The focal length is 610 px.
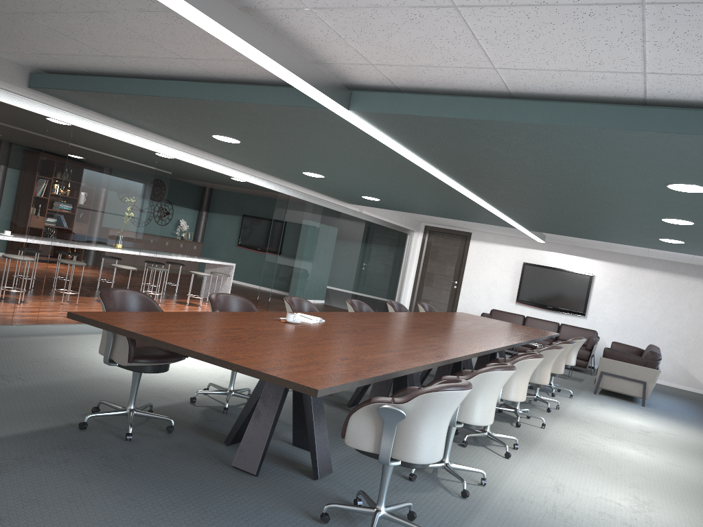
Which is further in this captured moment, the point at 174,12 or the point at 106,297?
the point at 106,297

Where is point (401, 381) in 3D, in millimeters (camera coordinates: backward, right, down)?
(-5012, 410, 969)

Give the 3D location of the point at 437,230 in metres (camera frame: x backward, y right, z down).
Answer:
(-12.87, 1.82, -0.69)

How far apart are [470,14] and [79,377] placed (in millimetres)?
3578

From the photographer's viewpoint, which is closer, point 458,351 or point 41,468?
point 41,468

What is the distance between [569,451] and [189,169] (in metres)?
6.76

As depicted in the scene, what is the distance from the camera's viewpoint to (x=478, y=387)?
11.2 feet

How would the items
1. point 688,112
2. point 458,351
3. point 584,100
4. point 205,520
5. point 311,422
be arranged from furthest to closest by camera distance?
point 458,351, point 311,422, point 584,100, point 688,112, point 205,520

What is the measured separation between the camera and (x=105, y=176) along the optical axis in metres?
5.73

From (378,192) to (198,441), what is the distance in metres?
4.53

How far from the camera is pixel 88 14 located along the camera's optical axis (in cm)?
318

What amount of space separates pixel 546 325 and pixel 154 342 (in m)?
9.50

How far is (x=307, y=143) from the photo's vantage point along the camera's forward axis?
4909mm

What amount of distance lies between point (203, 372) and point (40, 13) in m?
2.98

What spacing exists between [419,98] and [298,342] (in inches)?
58.1

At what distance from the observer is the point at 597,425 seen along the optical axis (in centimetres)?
614

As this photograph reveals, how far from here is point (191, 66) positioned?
12.5 feet

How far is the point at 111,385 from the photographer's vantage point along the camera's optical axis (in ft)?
14.0

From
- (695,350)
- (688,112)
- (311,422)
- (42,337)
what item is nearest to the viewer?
(688,112)

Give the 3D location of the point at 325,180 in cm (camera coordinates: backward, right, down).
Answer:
(-721, -31, -99)

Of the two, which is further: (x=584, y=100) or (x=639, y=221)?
(x=639, y=221)

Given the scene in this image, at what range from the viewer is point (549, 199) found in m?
5.39

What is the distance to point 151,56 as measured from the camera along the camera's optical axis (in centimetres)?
378
